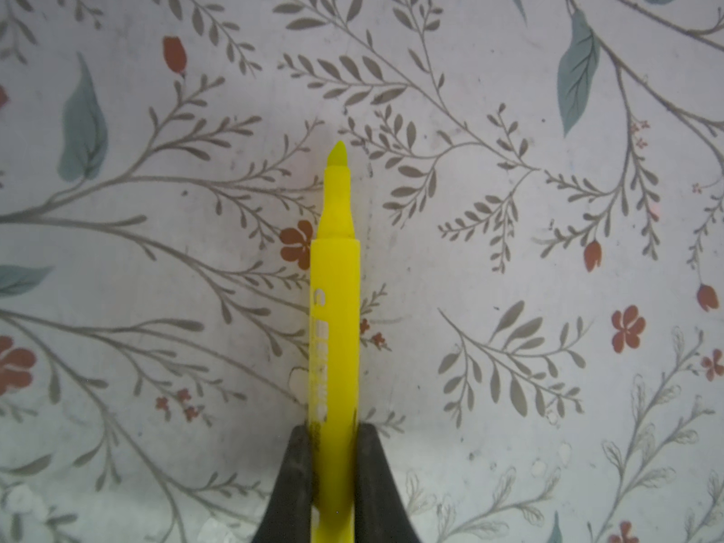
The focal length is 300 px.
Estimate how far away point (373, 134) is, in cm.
9.9
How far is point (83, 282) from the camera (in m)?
0.089
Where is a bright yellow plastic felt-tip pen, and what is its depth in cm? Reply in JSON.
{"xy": [333, 387], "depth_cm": 8.4}
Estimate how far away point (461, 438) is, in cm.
10.8
